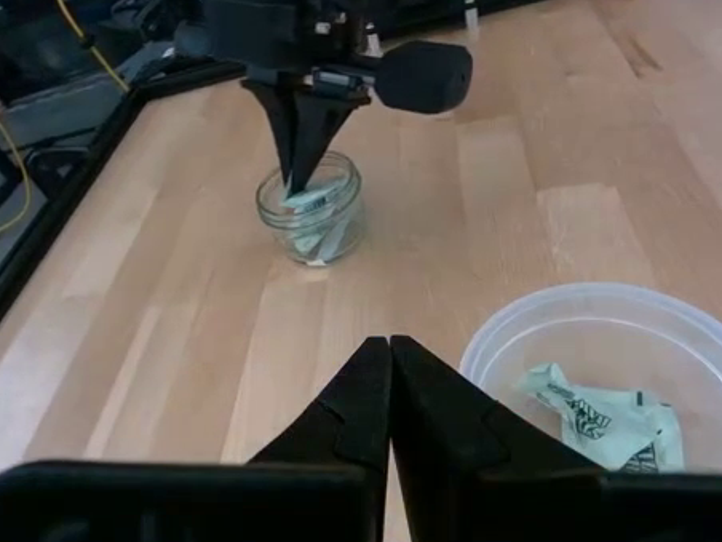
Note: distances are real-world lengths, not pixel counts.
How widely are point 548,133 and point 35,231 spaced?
1.495 ft

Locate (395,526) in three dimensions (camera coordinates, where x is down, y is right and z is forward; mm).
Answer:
(112, 15, 228)

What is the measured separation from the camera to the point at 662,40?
445 mm

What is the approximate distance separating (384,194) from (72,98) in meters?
3.761

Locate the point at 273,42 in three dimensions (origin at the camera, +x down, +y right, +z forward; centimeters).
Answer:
(-12.3, -4.7, 27.4)

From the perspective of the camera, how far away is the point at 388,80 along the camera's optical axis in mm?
296

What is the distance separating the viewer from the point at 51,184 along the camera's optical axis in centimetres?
55.4

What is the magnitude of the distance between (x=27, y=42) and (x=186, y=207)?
3674 millimetres

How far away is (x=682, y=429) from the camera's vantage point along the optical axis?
21.7 cm

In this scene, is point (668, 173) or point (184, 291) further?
point (184, 291)

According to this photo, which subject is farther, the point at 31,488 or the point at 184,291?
the point at 184,291

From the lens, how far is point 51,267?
440mm

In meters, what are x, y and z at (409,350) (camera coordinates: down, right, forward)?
(0.015, 0.009, 0.097)

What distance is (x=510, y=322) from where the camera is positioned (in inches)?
9.03

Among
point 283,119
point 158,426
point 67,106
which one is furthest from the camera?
point 67,106

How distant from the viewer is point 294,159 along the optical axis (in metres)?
0.341

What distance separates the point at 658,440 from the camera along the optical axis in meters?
0.215

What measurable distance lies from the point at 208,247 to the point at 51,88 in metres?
3.800

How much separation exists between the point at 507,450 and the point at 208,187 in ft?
1.464

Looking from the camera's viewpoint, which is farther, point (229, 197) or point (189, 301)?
point (229, 197)

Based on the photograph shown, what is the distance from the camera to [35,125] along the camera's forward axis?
3227mm

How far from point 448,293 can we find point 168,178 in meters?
0.325

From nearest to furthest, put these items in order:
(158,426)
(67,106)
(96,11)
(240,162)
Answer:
1. (158,426)
2. (240,162)
3. (96,11)
4. (67,106)
